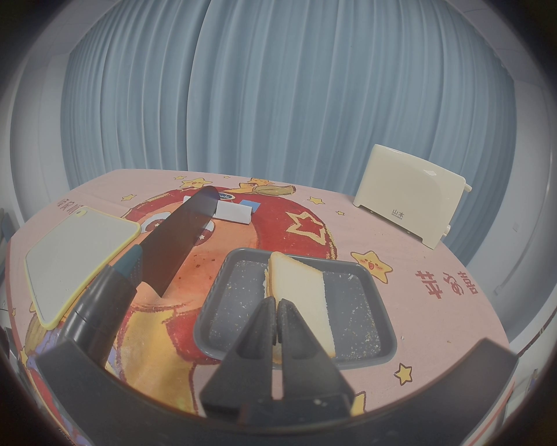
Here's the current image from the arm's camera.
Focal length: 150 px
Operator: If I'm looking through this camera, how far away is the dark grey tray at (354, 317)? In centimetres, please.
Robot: 11.4 cm
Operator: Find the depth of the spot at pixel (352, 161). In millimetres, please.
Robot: 805 mm
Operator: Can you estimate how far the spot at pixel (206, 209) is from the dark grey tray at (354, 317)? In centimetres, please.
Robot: 20.6 cm
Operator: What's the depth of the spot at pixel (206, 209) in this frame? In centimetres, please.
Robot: 18.6 cm
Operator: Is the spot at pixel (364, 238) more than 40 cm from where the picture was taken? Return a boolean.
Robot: False
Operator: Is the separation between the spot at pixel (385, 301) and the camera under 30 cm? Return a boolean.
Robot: True
